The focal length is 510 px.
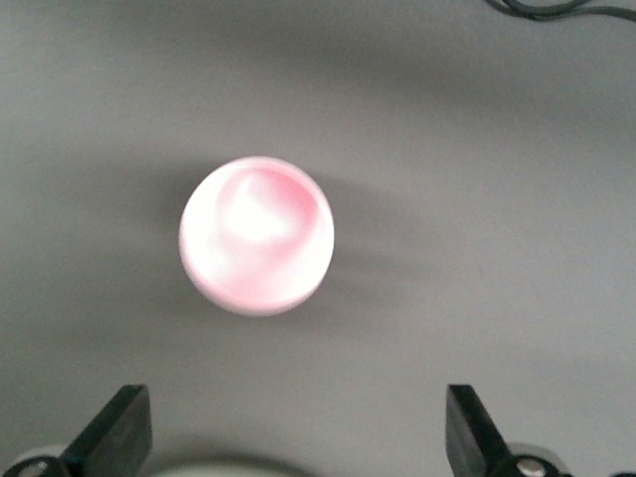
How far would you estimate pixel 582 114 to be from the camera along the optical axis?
0.319 m

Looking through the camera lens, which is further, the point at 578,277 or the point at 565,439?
the point at 565,439

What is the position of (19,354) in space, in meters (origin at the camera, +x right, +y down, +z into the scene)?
(-0.212, 0.082, 0.362)

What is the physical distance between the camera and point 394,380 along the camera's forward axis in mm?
363

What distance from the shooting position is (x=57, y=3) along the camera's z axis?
30.7 cm

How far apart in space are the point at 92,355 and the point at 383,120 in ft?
0.848

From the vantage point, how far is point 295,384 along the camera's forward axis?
0.365 metres

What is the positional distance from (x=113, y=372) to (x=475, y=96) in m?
0.310

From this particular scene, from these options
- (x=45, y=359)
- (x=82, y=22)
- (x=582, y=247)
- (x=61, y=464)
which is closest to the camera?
(x=61, y=464)

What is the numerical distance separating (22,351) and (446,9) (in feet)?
1.202

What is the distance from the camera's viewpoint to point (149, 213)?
338 millimetres

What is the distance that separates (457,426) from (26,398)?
348 mm

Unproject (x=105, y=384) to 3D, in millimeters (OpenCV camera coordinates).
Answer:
(-152, 104, 367)

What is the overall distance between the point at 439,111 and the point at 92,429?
0.878 ft

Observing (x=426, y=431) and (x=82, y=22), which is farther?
(x=426, y=431)

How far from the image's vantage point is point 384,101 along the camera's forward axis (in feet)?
1.046

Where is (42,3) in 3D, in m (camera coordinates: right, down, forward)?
(-0.169, -0.145, 0.307)

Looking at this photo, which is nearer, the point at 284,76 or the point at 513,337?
the point at 284,76

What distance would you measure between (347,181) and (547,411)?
0.222 m

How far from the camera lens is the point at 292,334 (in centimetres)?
35.6

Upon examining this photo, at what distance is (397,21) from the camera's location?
30.8 centimetres

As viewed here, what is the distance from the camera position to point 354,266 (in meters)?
0.344

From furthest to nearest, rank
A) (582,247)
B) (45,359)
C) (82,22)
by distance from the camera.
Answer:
(45,359) > (582,247) > (82,22)
